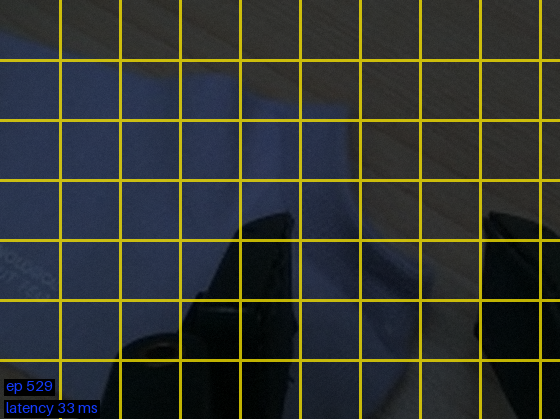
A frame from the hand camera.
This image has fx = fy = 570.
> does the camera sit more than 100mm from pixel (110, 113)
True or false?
true
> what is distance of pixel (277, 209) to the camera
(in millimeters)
131mm
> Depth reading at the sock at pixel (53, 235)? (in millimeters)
143mm
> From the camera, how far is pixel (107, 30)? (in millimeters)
180mm
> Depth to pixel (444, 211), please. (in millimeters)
131mm
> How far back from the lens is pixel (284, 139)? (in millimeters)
139mm
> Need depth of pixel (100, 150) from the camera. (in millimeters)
154mm
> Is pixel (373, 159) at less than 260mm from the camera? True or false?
true
